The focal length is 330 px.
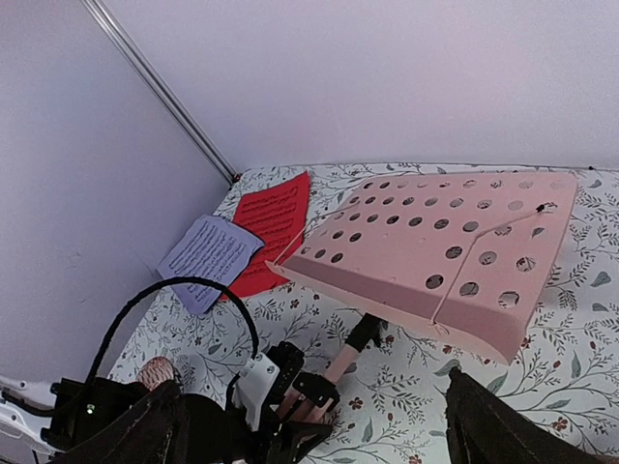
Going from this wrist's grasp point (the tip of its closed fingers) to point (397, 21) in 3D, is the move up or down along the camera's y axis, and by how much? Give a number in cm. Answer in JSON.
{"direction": "up", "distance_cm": 35.1}

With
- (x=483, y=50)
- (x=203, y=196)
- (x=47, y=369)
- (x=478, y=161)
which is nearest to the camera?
(x=483, y=50)

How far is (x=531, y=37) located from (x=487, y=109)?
14.1 cm

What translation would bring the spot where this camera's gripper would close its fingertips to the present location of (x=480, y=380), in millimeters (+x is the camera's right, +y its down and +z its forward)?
(190, 117, 219)

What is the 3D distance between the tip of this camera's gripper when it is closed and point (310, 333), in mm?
387

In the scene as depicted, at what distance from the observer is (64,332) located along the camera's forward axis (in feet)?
1.97

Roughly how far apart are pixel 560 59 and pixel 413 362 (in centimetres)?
44.4

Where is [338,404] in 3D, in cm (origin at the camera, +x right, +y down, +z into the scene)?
(3.6, 21.9, 37.5)

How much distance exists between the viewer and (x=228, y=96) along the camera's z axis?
68.8 centimetres

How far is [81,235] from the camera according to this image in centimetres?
63.5

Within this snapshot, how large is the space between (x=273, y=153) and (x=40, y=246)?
1.963ft

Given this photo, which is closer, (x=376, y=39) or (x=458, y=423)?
(x=458, y=423)

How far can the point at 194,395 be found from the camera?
0.714 ft

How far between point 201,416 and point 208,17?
2.093 ft

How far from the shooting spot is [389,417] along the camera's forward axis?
1.102 ft

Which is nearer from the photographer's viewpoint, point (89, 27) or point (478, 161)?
point (478, 161)

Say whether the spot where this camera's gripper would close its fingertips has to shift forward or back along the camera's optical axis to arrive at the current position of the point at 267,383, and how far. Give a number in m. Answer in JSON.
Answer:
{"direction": "forward", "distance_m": 0.195}

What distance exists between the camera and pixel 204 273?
2.252 ft

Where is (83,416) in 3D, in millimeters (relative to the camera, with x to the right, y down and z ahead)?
(-195, 160, 205)

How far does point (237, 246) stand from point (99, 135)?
1.415ft

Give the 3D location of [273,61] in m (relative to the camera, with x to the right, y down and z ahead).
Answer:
(-0.070, -0.314, 0.556)

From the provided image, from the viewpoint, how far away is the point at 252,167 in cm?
88.8

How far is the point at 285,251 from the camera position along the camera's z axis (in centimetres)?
60.1

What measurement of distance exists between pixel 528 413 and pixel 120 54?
3.359 ft

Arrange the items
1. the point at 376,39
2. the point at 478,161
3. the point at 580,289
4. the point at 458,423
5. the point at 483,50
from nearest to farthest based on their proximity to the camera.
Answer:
the point at 458,423 < the point at 580,289 < the point at 483,50 < the point at 376,39 < the point at 478,161

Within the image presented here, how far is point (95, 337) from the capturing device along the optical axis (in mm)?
664
